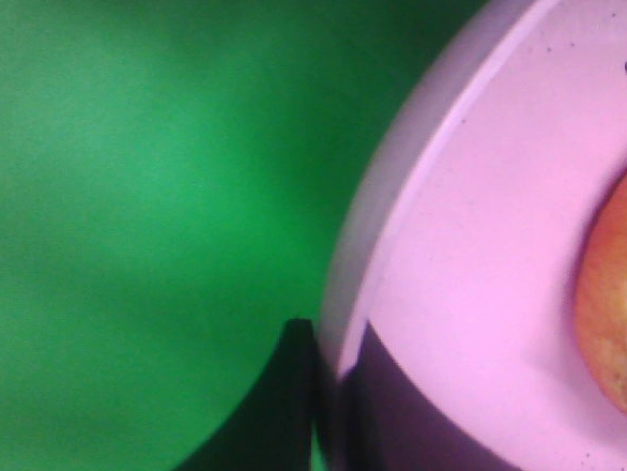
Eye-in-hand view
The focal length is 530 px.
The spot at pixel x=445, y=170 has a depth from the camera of 11 centimeters.
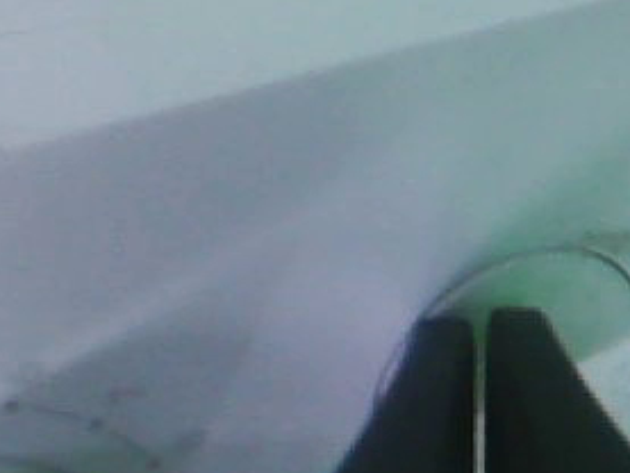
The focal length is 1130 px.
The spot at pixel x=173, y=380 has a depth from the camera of 11 centimeters.
